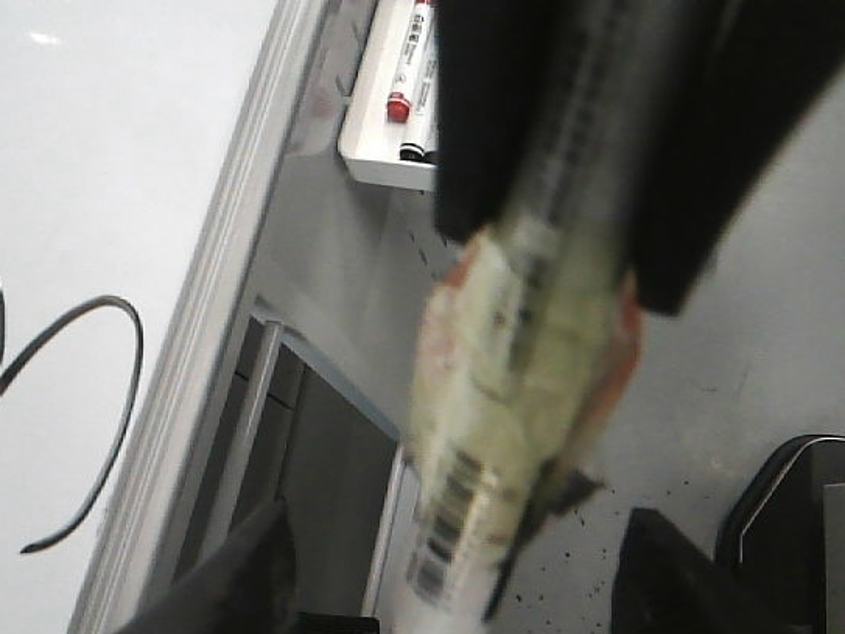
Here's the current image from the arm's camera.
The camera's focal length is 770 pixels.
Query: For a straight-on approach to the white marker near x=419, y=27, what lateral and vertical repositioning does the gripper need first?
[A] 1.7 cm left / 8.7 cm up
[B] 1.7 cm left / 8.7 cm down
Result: A
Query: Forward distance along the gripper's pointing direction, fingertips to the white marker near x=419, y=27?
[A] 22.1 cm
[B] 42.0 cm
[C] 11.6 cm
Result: B
